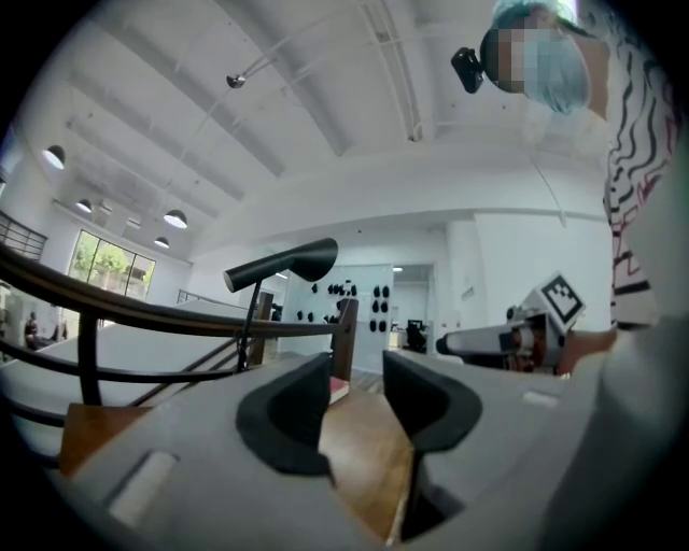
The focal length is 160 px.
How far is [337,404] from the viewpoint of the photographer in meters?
0.607

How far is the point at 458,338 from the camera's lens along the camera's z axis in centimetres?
14.7

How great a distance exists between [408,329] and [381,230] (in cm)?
416.7

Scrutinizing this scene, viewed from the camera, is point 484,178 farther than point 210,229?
No

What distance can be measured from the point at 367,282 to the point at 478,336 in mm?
3848

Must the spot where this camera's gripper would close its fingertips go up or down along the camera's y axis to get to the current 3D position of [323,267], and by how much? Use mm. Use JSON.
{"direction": "up", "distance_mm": 68}

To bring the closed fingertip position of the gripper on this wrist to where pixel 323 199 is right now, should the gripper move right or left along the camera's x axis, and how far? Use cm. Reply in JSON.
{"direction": "left", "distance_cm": 43.4}

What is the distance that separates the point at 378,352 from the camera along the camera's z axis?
3.374m

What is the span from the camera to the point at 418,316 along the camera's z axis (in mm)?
6172

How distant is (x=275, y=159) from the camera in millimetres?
2838

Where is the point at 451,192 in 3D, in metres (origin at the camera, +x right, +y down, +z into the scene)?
(1.114, -0.899, 1.539)

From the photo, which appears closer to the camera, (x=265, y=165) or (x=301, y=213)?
(x=301, y=213)

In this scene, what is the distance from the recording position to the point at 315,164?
288.1cm

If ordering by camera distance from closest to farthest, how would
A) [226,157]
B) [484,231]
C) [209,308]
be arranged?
1. [484,231]
2. [209,308]
3. [226,157]

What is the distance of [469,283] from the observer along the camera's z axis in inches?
68.86

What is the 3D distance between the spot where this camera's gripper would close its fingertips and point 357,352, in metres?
3.874

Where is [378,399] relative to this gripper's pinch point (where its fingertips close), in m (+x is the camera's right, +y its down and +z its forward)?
(0.119, 0.558, 0.543)

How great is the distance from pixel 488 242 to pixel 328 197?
210.5 centimetres

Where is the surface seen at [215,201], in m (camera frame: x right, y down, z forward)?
(-4.060, -2.112, 3.783)

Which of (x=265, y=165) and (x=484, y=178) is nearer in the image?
(x=484, y=178)

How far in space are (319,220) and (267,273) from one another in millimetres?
1986

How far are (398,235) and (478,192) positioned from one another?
2553 millimetres

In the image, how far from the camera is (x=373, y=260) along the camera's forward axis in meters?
4.003

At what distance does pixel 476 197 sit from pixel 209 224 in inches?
285.31

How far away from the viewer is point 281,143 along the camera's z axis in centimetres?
245.3

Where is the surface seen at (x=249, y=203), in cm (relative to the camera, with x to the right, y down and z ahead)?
(-259.0, -173.1, 352.2)

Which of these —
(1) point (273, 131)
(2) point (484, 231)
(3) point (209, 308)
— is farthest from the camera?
(1) point (273, 131)
